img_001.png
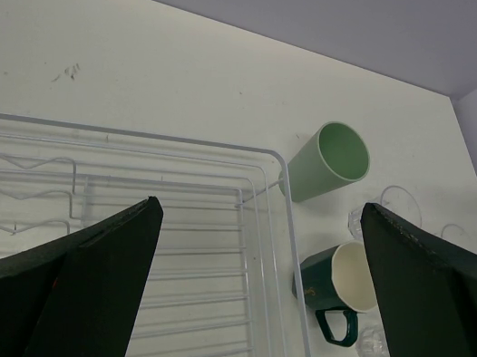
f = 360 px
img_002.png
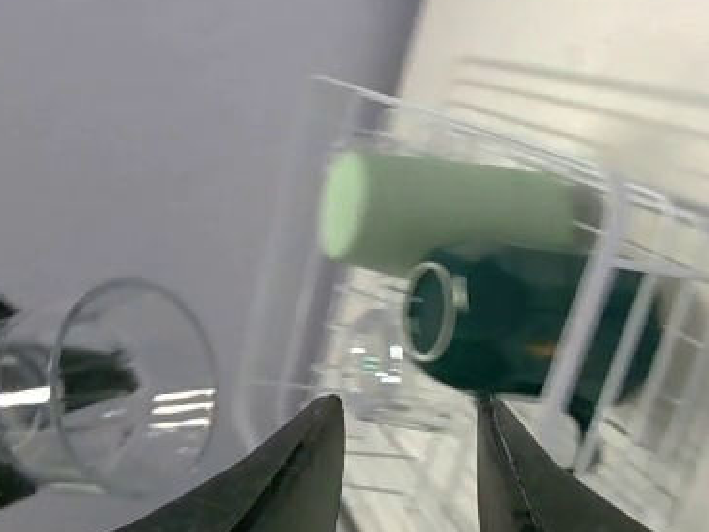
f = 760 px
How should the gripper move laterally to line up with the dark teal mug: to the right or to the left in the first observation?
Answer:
right
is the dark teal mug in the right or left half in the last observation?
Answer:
right
